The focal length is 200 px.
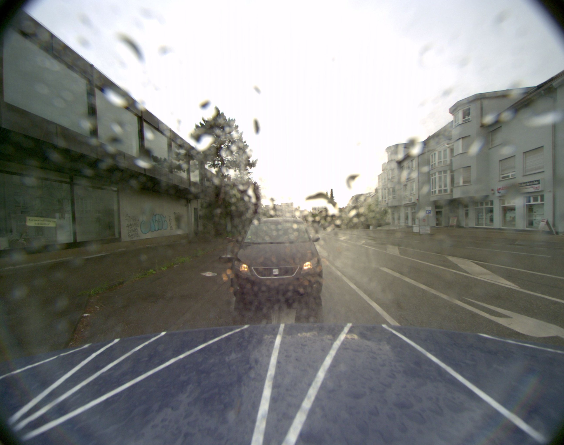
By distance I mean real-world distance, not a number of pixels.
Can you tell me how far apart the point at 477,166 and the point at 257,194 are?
24961 millimetres

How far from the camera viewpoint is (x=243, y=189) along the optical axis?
95.6 ft

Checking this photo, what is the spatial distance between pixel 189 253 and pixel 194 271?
12.1ft

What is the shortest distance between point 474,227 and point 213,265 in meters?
24.7

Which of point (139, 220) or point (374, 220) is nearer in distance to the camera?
point (139, 220)

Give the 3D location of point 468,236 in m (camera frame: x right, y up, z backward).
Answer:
(14.00, -0.89, -14.93)

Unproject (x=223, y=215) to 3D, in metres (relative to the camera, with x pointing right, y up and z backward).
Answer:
(-6.19, 0.93, -20.47)

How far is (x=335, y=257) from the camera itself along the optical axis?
9147 millimetres

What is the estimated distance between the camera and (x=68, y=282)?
5.30m

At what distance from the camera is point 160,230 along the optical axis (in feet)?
43.4

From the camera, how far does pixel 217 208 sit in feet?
67.9

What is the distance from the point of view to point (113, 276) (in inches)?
235

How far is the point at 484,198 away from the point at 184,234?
26982 mm

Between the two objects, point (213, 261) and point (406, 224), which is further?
point (406, 224)

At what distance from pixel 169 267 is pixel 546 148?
75.9ft

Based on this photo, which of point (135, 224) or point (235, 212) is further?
point (235, 212)

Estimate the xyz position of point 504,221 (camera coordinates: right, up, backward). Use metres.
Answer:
(18.61, 0.23, -16.69)

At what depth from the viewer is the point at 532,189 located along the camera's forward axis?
13.8 metres

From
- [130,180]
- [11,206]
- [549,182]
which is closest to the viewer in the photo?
[11,206]

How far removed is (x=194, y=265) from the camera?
7.97m

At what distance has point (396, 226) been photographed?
29.9 metres

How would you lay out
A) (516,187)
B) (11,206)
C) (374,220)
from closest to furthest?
(11,206) → (516,187) → (374,220)

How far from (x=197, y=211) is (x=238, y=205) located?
4944 mm
